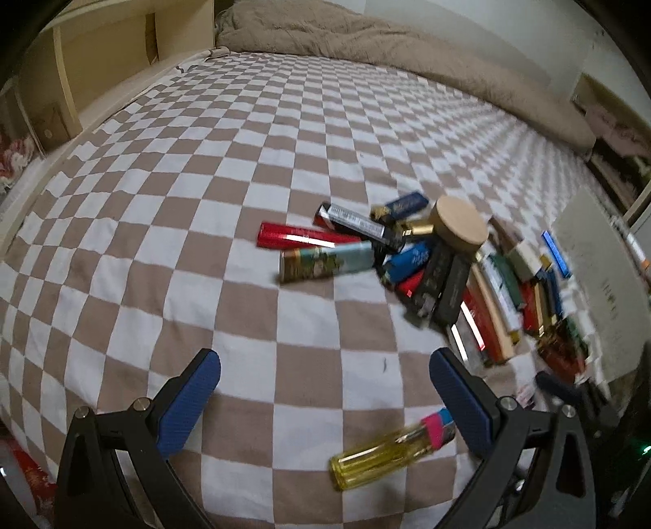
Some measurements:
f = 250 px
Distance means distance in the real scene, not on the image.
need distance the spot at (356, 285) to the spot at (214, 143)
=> 24.4 cm
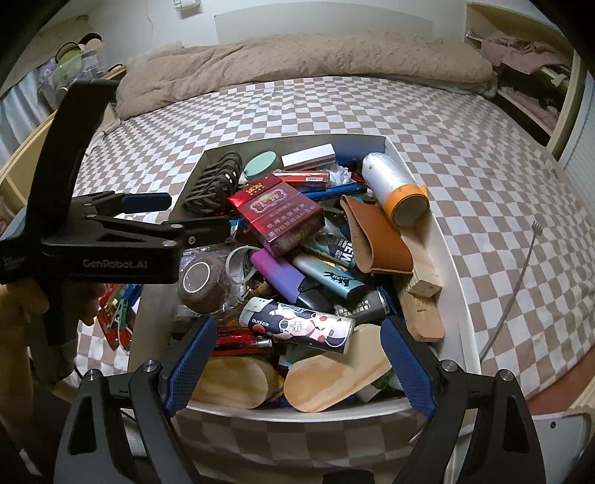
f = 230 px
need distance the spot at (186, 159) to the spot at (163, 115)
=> 52.5 cm
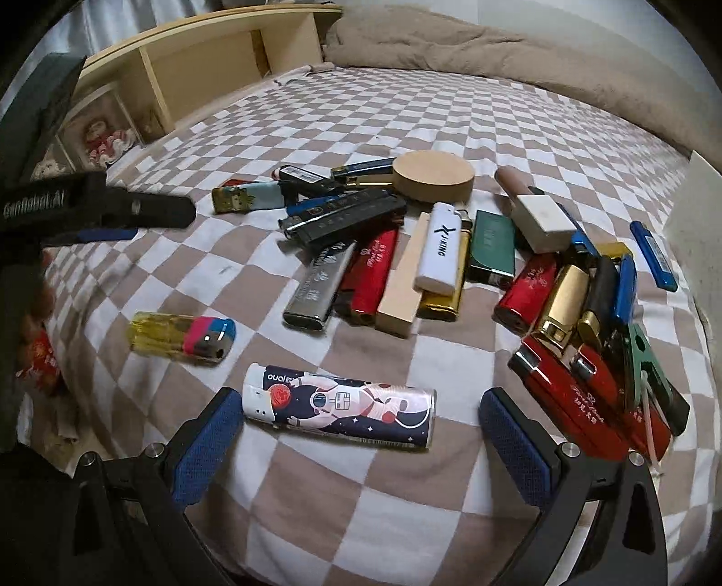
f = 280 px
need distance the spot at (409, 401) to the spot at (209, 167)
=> 35.9 cm
